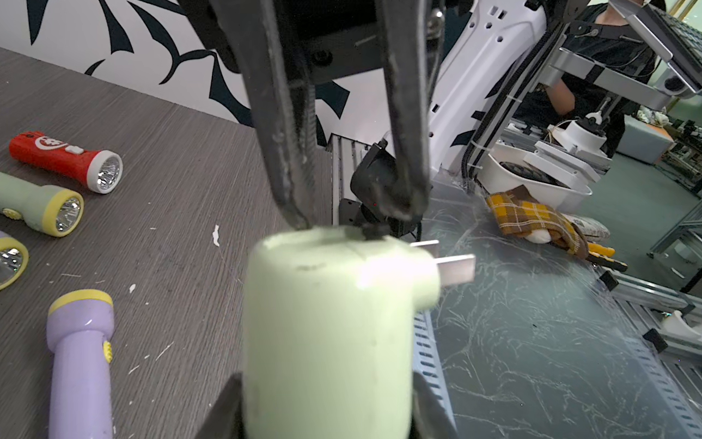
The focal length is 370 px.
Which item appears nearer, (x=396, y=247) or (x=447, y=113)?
(x=396, y=247)

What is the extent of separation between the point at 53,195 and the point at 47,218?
0.02 metres

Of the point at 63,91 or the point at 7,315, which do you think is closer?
the point at 7,315

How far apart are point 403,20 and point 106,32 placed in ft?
2.48

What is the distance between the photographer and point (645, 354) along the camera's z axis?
0.60 meters

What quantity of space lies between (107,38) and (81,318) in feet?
1.85

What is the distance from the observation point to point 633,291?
697 millimetres

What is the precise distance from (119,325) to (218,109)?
49.2 centimetres

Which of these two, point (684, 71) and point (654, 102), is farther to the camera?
point (654, 102)

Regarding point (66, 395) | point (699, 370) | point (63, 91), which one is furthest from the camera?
point (699, 370)

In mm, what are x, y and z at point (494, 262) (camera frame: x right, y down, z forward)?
(231, 62, 629)

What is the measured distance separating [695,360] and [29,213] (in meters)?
0.91

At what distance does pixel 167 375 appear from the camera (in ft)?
1.03

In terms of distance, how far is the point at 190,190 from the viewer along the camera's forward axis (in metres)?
0.48

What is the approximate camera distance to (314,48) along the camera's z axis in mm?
131

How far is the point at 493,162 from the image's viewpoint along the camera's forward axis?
30.36 inches

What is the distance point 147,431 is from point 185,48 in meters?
0.59

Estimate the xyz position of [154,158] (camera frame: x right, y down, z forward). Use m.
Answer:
(-0.286, -0.084, 0.503)

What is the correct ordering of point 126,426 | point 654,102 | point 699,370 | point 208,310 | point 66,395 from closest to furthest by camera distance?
point 66,395
point 126,426
point 208,310
point 699,370
point 654,102

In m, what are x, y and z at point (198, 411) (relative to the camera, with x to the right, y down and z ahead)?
(-0.127, 0.147, 0.305)

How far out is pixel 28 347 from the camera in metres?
0.28

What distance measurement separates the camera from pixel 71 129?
18.80 inches

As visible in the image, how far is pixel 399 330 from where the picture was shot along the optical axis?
0.227 feet
